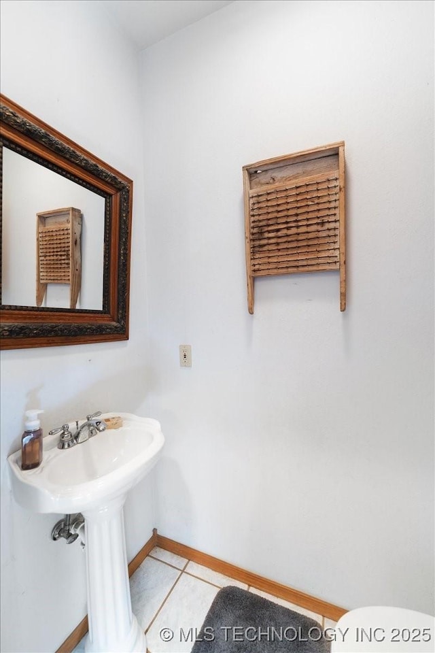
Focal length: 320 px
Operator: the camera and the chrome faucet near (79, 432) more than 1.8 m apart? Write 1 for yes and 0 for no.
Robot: 0
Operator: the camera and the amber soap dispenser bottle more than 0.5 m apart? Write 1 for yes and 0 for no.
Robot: 1
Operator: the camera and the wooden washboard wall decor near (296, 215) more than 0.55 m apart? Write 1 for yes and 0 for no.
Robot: 1
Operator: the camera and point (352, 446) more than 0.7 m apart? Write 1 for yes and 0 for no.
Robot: 1
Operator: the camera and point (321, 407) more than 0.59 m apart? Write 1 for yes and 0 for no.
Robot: 1
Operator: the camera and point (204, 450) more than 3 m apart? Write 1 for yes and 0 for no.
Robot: 0
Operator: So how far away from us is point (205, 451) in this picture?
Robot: The depth is 1.318 m.
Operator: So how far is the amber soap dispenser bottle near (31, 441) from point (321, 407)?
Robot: About 0.908 m.
